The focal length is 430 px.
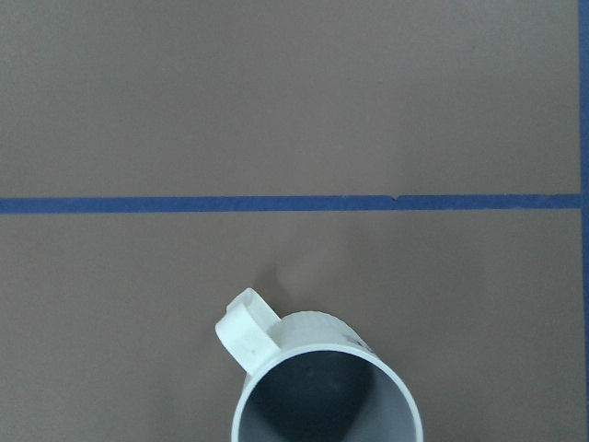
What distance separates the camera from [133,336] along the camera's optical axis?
0.274 m

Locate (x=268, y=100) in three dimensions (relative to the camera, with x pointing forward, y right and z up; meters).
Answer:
(0.281, -0.017, 0.080)

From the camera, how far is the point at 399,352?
281 millimetres

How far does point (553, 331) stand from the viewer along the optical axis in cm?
28.6

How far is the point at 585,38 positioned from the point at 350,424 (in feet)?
0.998

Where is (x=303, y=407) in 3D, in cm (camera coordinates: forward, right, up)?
(27.3, 0.5, -11.7)

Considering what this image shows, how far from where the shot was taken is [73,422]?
0.271 meters

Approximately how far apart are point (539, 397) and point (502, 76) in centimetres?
21.7

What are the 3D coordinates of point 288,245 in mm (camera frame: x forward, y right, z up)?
(280, -4, -14)

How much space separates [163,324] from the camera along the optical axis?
0.902 feet

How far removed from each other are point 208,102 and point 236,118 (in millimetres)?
21

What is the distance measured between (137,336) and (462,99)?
264 mm

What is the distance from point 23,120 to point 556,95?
35.3cm

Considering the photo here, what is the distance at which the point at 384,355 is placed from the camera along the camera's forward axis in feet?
0.920

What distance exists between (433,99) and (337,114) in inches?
2.57

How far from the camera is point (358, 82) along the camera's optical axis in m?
0.284

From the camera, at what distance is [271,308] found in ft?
0.913

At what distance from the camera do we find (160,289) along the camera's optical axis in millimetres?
275
